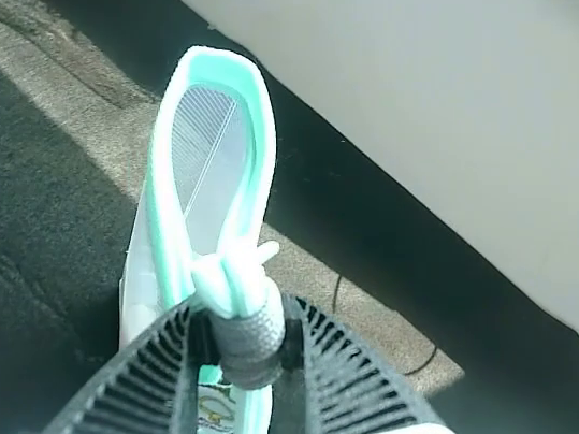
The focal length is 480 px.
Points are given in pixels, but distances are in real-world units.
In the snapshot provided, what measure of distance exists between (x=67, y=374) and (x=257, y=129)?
9.57 inches

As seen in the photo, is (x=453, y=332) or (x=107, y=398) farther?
(x=453, y=332)

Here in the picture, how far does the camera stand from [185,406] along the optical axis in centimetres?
9.3

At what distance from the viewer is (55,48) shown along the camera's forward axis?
0.450 meters

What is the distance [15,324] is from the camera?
0.323 m

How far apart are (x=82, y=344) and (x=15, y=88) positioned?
233 mm

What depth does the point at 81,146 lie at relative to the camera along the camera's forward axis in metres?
0.405

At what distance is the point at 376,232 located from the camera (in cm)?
44.4

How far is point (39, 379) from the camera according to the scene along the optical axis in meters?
0.310

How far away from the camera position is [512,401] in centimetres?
39.6

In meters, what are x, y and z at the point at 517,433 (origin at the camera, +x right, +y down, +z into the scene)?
(0.181, 0.172, 0.382)

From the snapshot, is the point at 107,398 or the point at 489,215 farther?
the point at 489,215

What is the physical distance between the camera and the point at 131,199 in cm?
39.4

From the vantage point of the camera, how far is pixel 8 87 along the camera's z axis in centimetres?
41.4

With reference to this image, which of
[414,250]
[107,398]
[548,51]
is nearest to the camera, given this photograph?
[107,398]

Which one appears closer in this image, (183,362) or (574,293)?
(183,362)

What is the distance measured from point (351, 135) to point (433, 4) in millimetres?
156

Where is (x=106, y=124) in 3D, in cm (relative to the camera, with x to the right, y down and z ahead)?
(-15.8, -8.0, 42.4)

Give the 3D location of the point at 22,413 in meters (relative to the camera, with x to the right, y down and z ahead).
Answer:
(-0.165, 0.121, 0.298)

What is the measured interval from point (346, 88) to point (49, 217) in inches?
10.73

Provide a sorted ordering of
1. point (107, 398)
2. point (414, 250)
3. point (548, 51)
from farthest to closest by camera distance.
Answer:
point (414, 250), point (548, 51), point (107, 398)

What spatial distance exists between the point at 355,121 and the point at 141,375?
1.309 feet

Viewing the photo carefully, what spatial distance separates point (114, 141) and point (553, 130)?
1.128 ft
